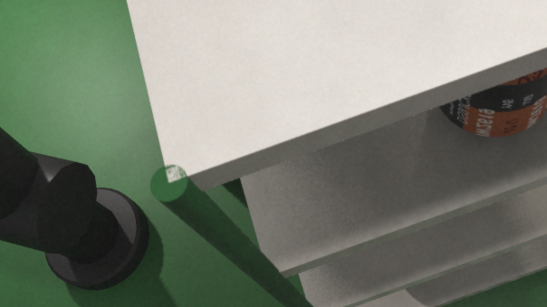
Q1. Is the separation between the spot at pixel (29,234) and the camera under 1000 mm?
A1. Yep

Q2. How far does the spot at pixel (99,60) lie from the point of view of this shot? Report lengths in mm. A rough figure will do. Reply in plain English.
A2. The distance from the camera to the spot at pixel (99,60) comes out to 955 mm.

Q3. the spot at pixel (3,48) vs the spot at pixel (102,246), which is further away
Reply in plain English.
A3. Of the two, the spot at pixel (3,48) and the spot at pixel (102,246), the farther is the spot at pixel (3,48).

Q4. Determine the distance from the spot at pixel (337,280) to the spot at pixel (29,234). Report lengths in mm. A rough figure will do. Reply in plain English.
A4. The spot at pixel (337,280) and the spot at pixel (29,234) are 297 mm apart.

Q5. how far away is the spot at pixel (337,280) from the camera in this shot
Report lengths in mm. A rough figure will do. Reply in plain English.
A5. The camera sees the spot at pixel (337,280) at a depth of 567 mm.

Q6. Camera distance of the spot at pixel (486,272)? Report lengths in mm. A rough figure will do. Reply in plain English.
A6. The range from the camera to the spot at pixel (486,272) is 705 mm.

Q7. What distance separates the spot at pixel (431,142) from the camera? Report lengths in mm. A rough figure will do. Reply in plain English.
A7. The spot at pixel (431,142) appears at a camera distance of 415 mm.

